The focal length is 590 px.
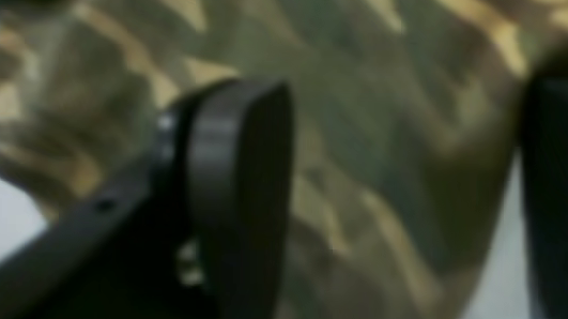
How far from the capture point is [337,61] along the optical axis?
13.4 cm

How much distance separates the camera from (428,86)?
118mm

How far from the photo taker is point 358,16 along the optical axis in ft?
0.428

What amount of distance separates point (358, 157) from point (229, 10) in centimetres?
5.5

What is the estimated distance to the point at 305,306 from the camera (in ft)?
0.473

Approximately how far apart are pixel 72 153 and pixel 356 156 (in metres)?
0.100

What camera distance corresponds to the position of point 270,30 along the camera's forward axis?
0.148 m

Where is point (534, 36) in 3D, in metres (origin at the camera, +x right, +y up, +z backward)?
(0.047, 0.023, -0.103)

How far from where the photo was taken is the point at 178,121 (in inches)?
3.48

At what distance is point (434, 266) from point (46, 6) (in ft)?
0.487

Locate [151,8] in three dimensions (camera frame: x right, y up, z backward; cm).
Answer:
(-3.5, 4.1, -17.0)

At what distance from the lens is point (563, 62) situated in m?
0.100

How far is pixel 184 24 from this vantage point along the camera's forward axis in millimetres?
165

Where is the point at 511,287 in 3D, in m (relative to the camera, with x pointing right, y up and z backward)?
(0.046, -0.026, -0.112)

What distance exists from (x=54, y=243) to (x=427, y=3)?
82 mm

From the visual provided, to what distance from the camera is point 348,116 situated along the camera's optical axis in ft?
0.431
